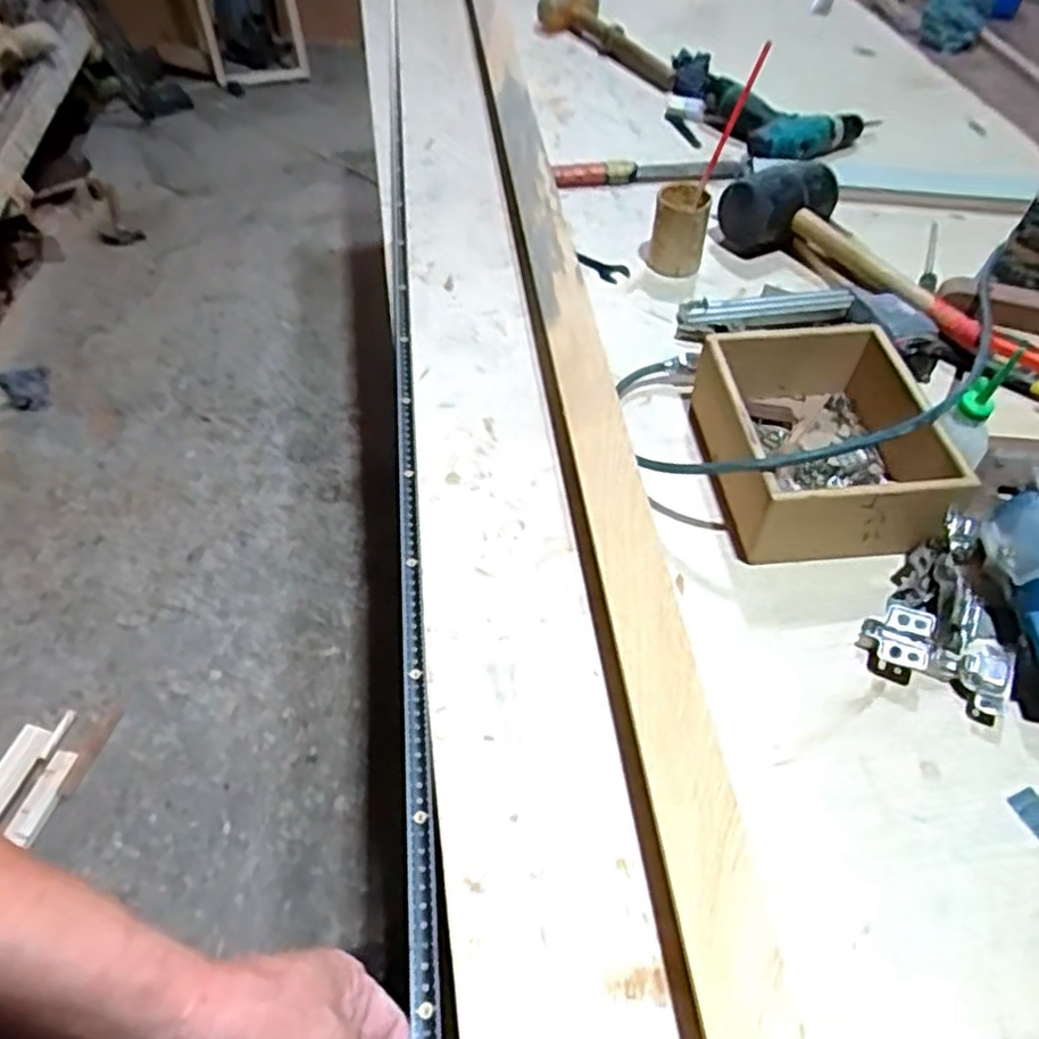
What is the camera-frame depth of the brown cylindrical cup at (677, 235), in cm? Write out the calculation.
Edge pixels: (687, 181), (668, 278)
True size across the view ~ 11.6 cm
Size in pixels = sqrt((687 - 668)**2 + (278 - 181)**2) = 99 px
Focal length ~ 760 px
Depth = focal length * true size / size in pixels = 760 * 11.6 / 99 = 89.1 cm
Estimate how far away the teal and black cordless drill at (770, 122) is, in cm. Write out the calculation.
Edge pixels: (671, 61), (861, 136)
True size across the view ~ 30.3 cm
Size in pixels = sqrt((861 - 671)**2 + (136 - 61)**2) = 204 px
Depth = focal length * true size / size in pixels = 760 * 30.3 / 204 = 112.9 cm
